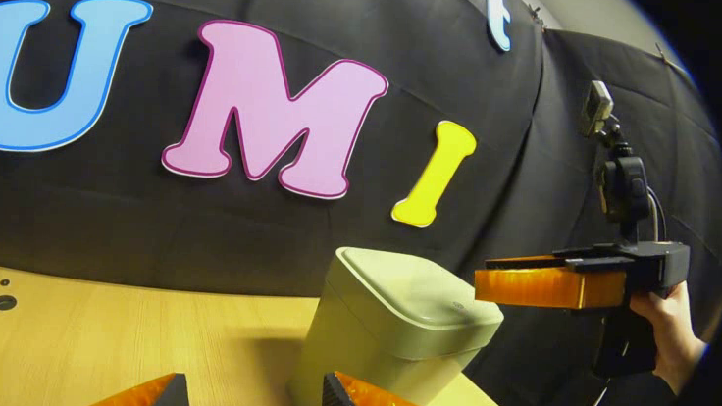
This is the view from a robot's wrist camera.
Is the spot at (451,64) farther from the camera than the spot at (327,89), or is it the other way around? -> The spot at (451,64) is the more distant one.
How much distance lies between the spot at (327,89) and the spot at (335,94), point to point? -> 1.8 centimeters or so.
The spot at (251,25) and the spot at (335,94): which is further from the camera? -> It's the spot at (335,94).
Tell me: the spot at (376,285) or the spot at (314,13), which is nearer the camera? -> The spot at (376,285) is nearer.
Less than 19 centimeters between the lens and the spot at (244,50)? -> No.
Based on this photo, what's the distance between the spot at (244,50) and the spot at (376,285)? -> Approximately 43.7 centimeters.
Length of the straight line joining the spot at (314,13) and the spot at (251,25)? -> Around 12.1 centimeters, point to point.
